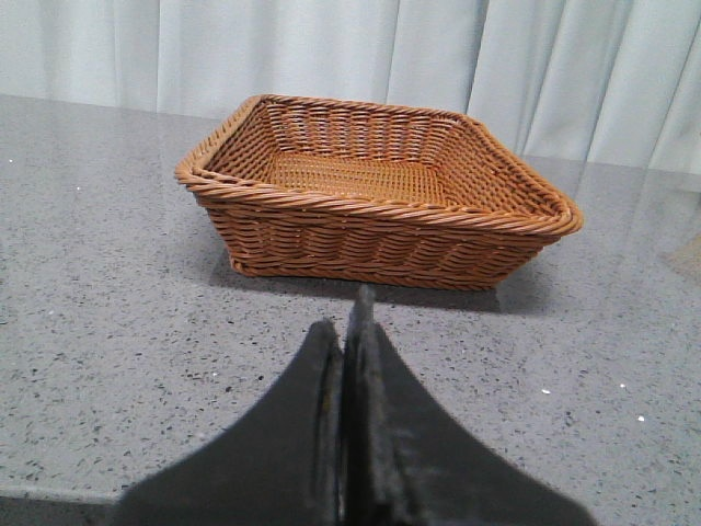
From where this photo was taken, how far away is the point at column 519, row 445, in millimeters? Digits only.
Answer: 230
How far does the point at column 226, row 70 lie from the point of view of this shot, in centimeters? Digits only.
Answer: 74.2
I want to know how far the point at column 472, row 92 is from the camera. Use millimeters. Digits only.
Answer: 746
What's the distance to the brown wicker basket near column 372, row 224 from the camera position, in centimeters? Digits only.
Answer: 29.8
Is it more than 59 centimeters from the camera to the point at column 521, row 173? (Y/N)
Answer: N
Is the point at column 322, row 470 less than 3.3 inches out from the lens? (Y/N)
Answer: Y
